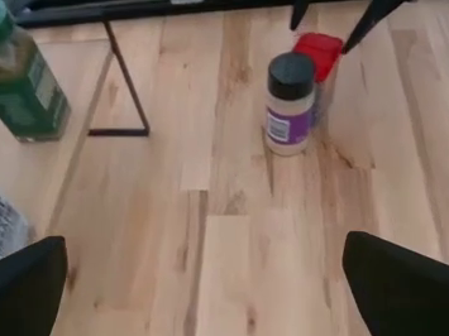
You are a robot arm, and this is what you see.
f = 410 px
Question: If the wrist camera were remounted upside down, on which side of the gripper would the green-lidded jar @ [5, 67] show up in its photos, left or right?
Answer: right

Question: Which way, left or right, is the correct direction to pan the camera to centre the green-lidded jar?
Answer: left

